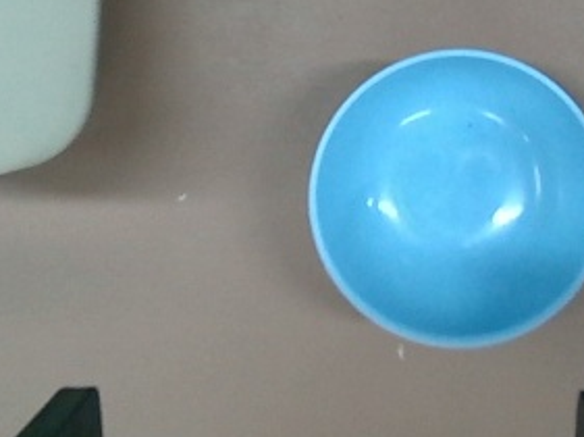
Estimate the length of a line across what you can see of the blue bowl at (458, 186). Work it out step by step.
Physical size ≈ 13.4 cm
Opposite edges: (460, 50), (460, 346)
Size in pixels = 346 - 50 = 296 px
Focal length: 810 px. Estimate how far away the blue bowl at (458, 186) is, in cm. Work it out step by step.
Distance from the camera = focal length · physical size / size in pixels = 810 · 13.4 / 296 = 36.7 cm
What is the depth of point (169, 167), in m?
0.416
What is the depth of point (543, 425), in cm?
42.5
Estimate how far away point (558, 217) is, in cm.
38.8
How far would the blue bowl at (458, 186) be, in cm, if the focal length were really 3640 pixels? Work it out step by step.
Distance from the camera = focal length · physical size / size in pixels = 3640 · 13.4 / 296 = 164.8 cm
